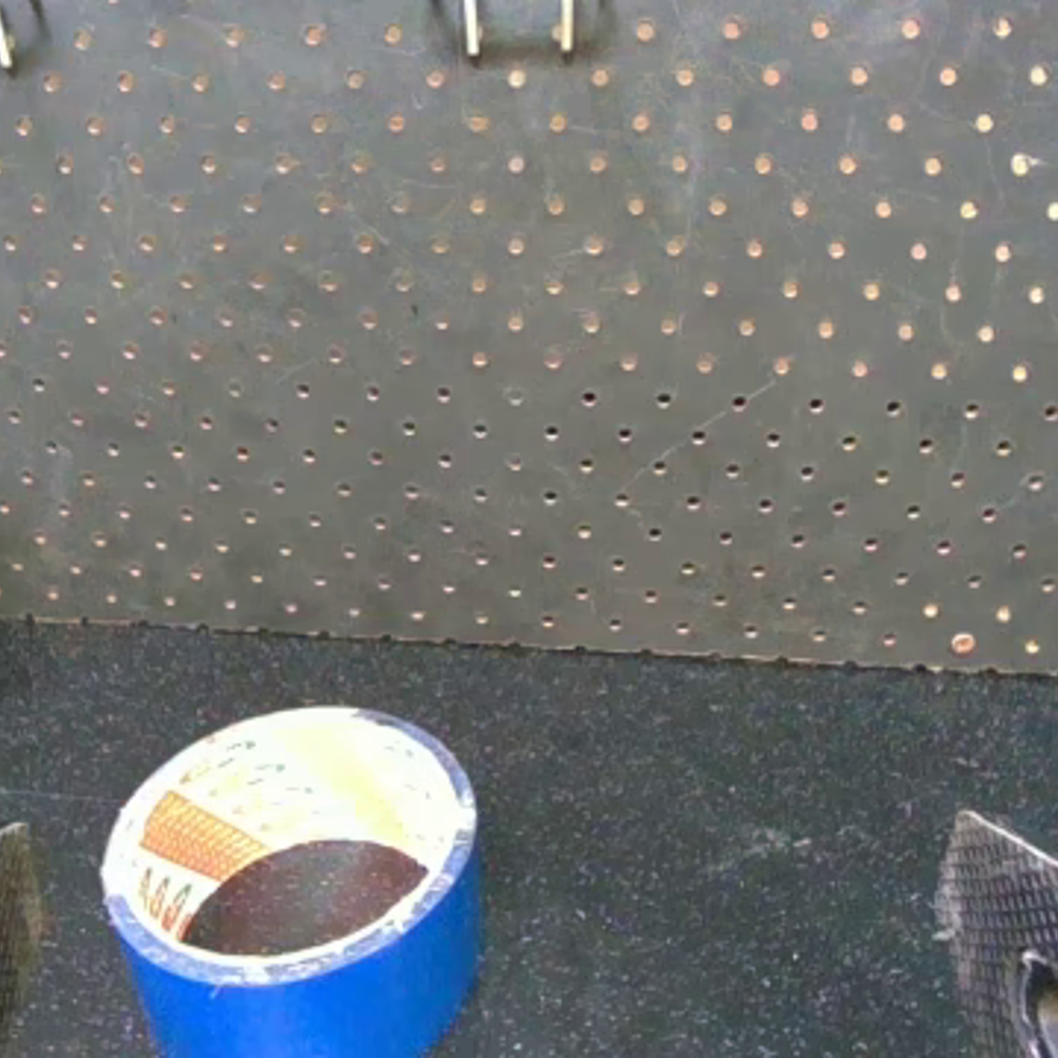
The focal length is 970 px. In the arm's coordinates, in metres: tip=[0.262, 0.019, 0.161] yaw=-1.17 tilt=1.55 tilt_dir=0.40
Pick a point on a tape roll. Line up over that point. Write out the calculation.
Tape roll: pixel (295, 886)
Going straight down, the gripper lands: below the image
Offset right in the image ≈ -0.062 m
Offset up in the image ≈ 0.122 m
Image right, in the arm's axes = (cos(yaw), sin(yaw)) = (cos(-1.17), sin(-1.17)) = (0.390, -0.921)
Image up, in the arm's axes = (-sin(yaw), cos(yaw)) = (0.921, 0.390)
Move = offset right * image right + offset up * image up = -0.062 * (0.390, -0.921) + 0.122 * (0.921, 0.390) = (0.088, 0.105) m
Goal = tip + move = (0.262, 0.019) + (0.088, 0.105) = (0.350, 0.124) m
Distance to move = sqrt(0.088^2 + 0.105^2) = 0.137 m
Lined up to begin with (within 0.02 m)? 0.137 >= 0.02, so no
